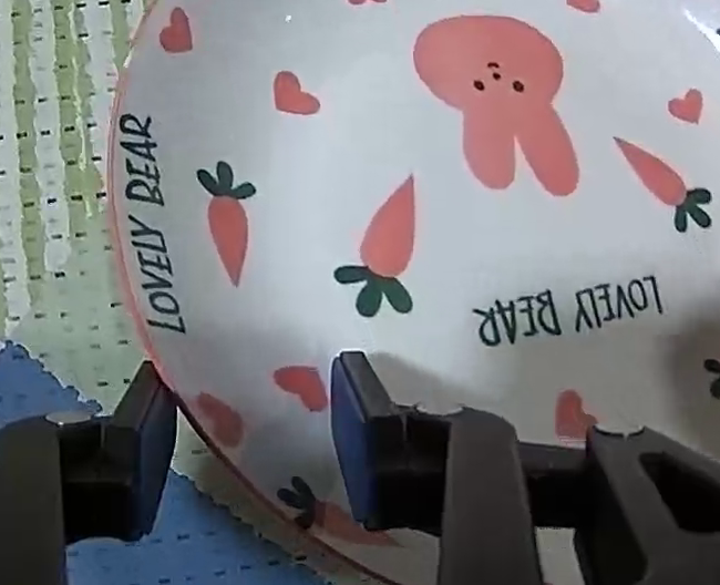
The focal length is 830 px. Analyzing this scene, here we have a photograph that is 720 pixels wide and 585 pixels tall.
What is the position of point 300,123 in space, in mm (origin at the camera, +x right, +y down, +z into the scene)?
(-14, -41, 197)

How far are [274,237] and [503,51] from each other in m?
0.085

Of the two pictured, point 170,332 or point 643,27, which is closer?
point 170,332

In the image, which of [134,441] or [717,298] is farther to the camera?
[717,298]

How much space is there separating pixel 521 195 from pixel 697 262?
0.051m

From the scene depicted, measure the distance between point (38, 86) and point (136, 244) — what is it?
3.54 inches

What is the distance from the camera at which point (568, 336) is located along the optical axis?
0.197 meters

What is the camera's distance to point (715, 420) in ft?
0.619

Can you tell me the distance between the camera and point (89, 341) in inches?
7.98

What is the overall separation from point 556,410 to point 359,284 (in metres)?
0.055

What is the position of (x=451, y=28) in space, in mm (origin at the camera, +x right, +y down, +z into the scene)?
(26, -70, 214)

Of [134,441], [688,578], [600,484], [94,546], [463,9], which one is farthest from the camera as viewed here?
[463,9]

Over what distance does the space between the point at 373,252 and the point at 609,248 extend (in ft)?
0.204

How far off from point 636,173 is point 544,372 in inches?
2.47

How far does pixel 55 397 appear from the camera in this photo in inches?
7.77

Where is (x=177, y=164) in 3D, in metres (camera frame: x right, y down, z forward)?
(-0.039, -0.027, 0.174)

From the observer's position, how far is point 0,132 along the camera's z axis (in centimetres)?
21.1

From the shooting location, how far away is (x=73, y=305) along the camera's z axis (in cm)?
20.4

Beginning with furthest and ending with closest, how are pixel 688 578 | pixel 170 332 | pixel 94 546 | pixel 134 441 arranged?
pixel 94 546
pixel 170 332
pixel 134 441
pixel 688 578

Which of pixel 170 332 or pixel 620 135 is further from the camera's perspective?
pixel 620 135

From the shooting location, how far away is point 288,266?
18.6 centimetres

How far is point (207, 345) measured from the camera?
16.2cm

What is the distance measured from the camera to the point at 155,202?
166 mm
